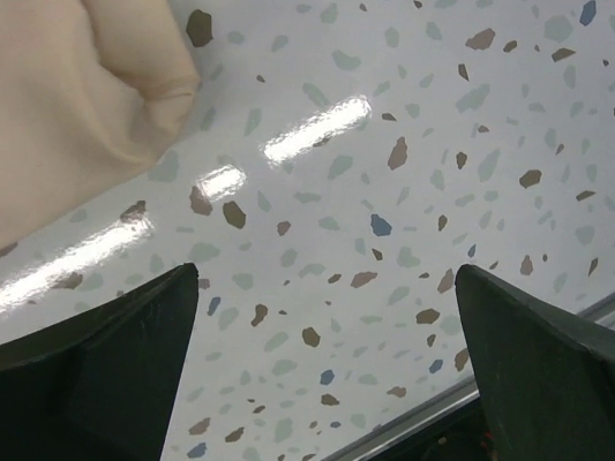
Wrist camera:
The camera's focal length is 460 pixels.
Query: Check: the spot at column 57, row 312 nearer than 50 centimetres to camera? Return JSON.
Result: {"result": true}
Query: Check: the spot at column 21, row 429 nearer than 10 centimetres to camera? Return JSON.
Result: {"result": true}
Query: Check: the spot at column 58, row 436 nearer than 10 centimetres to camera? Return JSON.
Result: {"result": true}
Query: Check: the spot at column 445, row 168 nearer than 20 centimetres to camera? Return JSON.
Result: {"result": false}
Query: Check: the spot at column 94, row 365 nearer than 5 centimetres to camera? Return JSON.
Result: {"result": false}
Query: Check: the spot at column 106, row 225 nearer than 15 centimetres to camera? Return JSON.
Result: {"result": false}
